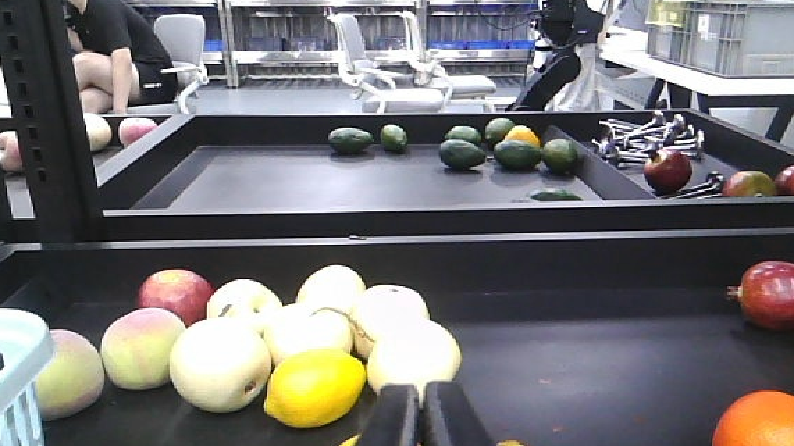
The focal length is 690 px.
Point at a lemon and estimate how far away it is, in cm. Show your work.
Pixel: (314, 388)
Opposite edges: (267, 388), (362, 388)
Size in pixels = 362 - 267 = 95 px
Actual size ≈ 8.1 cm
Depth = focal length × actual size / size in pixels = 690 × 8.1 / 95 = 58.8 cm
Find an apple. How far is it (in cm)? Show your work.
Pixel: (219, 361)
Opposite edges: (170, 364), (271, 364)
Size in pixels = 271 - 170 = 101 px
Actual size ≈ 8.6 cm
Depth = focal length × actual size / size in pixels = 690 × 8.6 / 101 = 58.8 cm
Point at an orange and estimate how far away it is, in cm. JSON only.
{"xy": [772, 441], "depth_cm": 48.5}
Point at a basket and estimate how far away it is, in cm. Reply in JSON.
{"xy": [11, 339], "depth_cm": 45.9}
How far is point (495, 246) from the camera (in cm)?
83.5
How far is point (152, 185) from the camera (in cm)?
124.0
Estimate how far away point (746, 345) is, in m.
0.731
